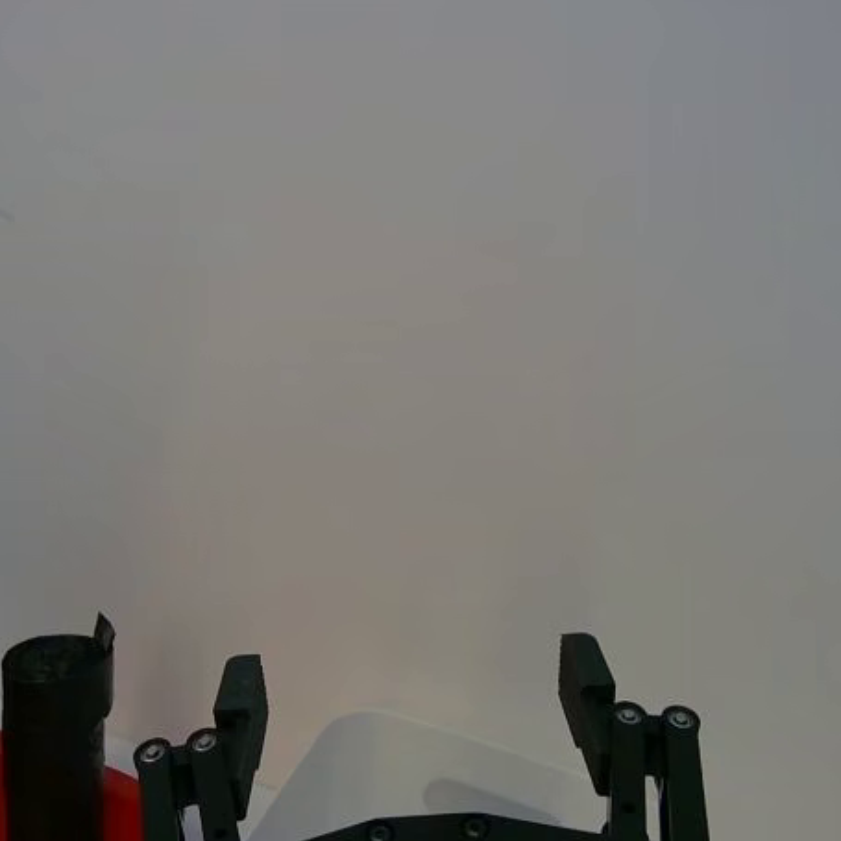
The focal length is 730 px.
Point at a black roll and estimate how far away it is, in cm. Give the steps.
Location: (56, 677)
Opposite edges: (2, 743), (102, 743)
Span in the image = 102 - 2 = 100 px
Actual span ~ 4.5 cm
Distance from the camera = focal length * actual span / span in the image = 730 * 4.5 / 100 = 32.9 cm
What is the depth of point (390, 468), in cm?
39.8
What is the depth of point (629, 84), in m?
0.312
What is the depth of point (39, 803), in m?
0.346
